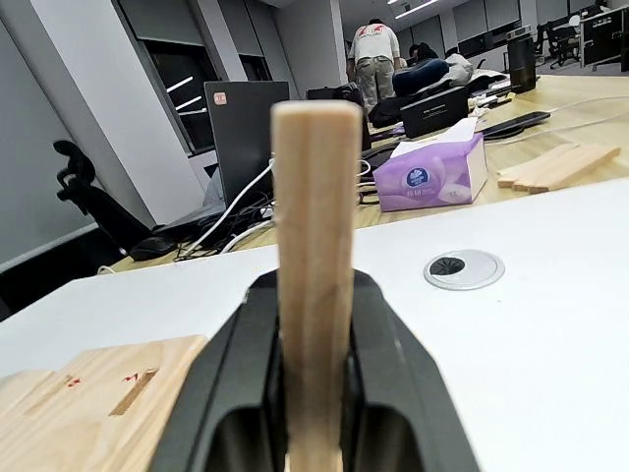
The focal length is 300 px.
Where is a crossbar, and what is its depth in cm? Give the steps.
Pixel: (314, 246)
Edges: (278, 286), (352, 286)
Span in pixels = 352 - 278 = 74 px
Actual span: about 1.5 cm
Depth = focal length * actual span / span in pixels = 300 * 1.5 / 74 = 6.1 cm
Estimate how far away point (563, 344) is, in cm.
15.6
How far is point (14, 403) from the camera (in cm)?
23.4
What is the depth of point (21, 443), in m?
0.186
